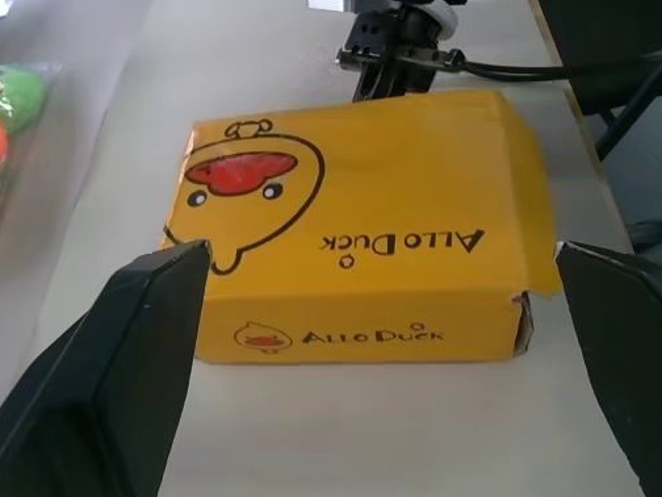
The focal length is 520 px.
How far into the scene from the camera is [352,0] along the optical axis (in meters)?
0.310

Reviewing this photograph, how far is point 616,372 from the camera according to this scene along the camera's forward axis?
3.18 inches

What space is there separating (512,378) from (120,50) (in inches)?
18.14

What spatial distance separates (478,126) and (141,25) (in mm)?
402

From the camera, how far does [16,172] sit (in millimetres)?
426

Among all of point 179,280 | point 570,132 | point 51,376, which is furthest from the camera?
point 570,132

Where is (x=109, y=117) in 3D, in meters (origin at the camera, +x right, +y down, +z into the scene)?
(-0.189, -0.112, 0.442)

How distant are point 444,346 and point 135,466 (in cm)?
20.1

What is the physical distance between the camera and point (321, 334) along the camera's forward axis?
0.835ft

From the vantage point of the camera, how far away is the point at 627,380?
77 millimetres

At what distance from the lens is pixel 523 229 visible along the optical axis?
227 millimetres

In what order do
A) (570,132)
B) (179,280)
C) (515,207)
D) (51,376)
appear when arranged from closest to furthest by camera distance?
(51,376)
(179,280)
(515,207)
(570,132)

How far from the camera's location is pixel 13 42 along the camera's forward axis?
0.551 m

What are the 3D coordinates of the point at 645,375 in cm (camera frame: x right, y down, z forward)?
(4.5, 1.8, 7.3)

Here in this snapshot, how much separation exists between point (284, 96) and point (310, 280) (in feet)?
0.723

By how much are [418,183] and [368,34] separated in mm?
123

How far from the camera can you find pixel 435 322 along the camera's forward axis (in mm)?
235

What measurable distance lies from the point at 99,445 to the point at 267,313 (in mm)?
183

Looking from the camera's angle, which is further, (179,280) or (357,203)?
(357,203)

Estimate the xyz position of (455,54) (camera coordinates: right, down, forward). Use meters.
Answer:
(0.078, -0.122, 0.321)

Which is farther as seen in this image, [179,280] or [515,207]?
[515,207]

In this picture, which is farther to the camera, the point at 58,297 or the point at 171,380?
the point at 58,297

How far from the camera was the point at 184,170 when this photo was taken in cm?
29.5
